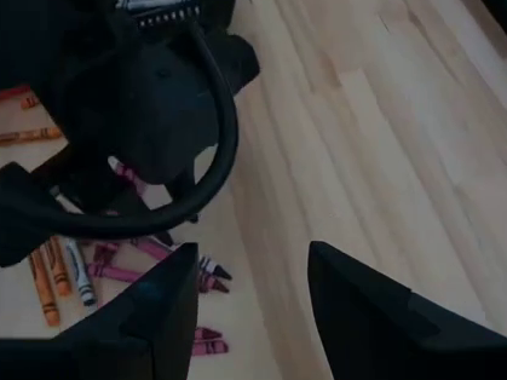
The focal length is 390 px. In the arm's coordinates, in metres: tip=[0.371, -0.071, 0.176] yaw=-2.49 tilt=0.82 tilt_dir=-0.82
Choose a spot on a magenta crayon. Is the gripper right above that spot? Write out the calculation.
Magenta crayon: at (205, 347)
Where the gripper would land: (260, 331)
Gap right in the picture ≈ -0.038 m
Gap up in the picture ≈ -0.010 m
Picture right, in the arm's axes = (cos(yaw), sin(yaw)) = (cos(-2.49), sin(-2.49)) = (-0.795, -0.606)
Picture up, in the arm's axes = (-sin(yaw), cos(yaw)) = (0.606, -0.795)
Move = gap right * picture right + gap up * picture up = -0.038 * (-0.795, -0.606) + (-0.010) * (0.606, -0.795) = (0.024, 0.031) m
New position = tip + move = (0.371, -0.071) + (0.024, 0.031) = (0.395, -0.040) m
Distance to move = sqrt(0.024^2 + 0.031^2) = 0.039 m
Lined up (within 0.02 m)? 0.039 >= 0.02, so no
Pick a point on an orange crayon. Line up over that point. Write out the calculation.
Orange crayon: at (38, 264)
Where the gripper would land: (260, 331)
Gap right in the picture ≈ -0.166 m
Gap up in the picture ≈ 0.048 m
Picture right, in the arm's axes = (cos(yaw), sin(yaw)) = (cos(-2.49), sin(-2.49)) = (-0.795, -0.606)
Picture up, in the arm's axes = (-sin(yaw), cos(yaw)) = (0.606, -0.795)
Move = gap right * picture right + gap up * picture up = -0.166 * (-0.795, -0.606) + 0.048 * (0.606, -0.795) = (0.161, 0.062) m
New position = tip + move = (0.371, -0.071) + (0.161, 0.062) = (0.532, -0.009) m
Distance to move = sqrt(0.161^2 + 0.062^2) = 0.173 m
Lined up before moving (within 0.02 m)? 0.173 >= 0.02, so no
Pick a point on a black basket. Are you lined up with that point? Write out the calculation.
Black basket: at (163, 19)
Where the gripper would land: (260, 331)
Gap right in the picture ≈ -0.071 m
Gap up in the picture ≈ 0.248 m
Picture right, in the arm's axes = (cos(yaw), sin(yaw)) = (cos(-2.49), sin(-2.49)) = (-0.795, -0.606)
Picture up, in the arm's axes = (-sin(yaw), cos(yaw)) = (0.606, -0.795)
Move = gap right * picture right + gap up * picture up = -0.071 * (-0.795, -0.606) + 0.248 * (0.606, -0.795) = (0.207, -0.154) m
New position = tip + move = (0.371, -0.071) + (0.207, -0.154) = (0.578, -0.225) m
Distance to move = sqrt(0.207^2 + (-0.154)^2) = 0.258 m
Lined up (within 0.02 m)? 0.258 >= 0.02, so no
